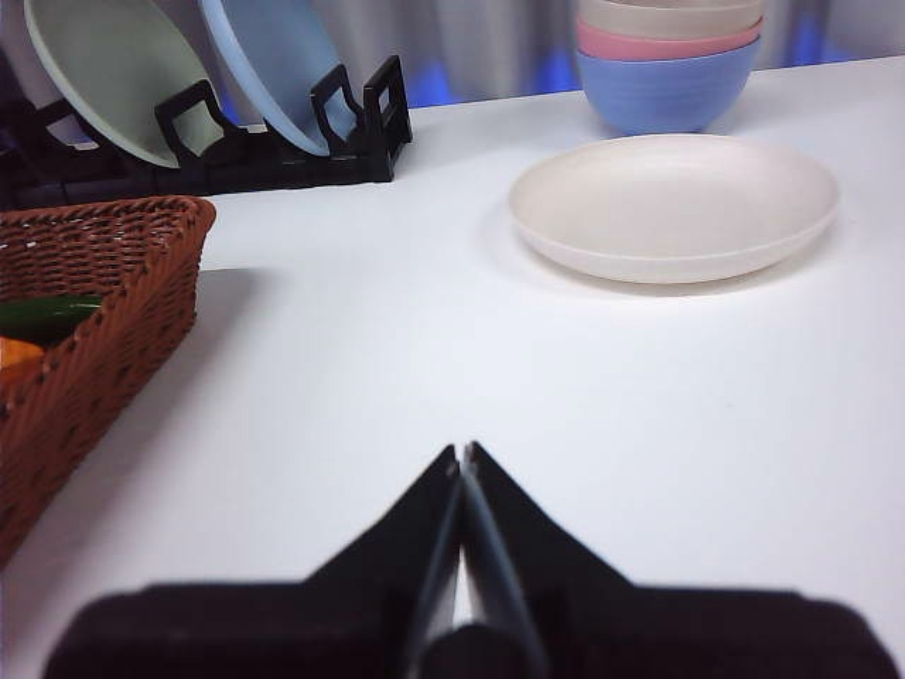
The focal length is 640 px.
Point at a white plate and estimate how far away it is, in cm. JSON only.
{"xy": [658, 208], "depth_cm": 44.9}
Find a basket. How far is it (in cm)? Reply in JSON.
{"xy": [123, 251], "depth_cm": 39.7}
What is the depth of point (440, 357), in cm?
34.3
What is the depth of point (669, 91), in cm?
51.1
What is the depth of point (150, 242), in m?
0.395
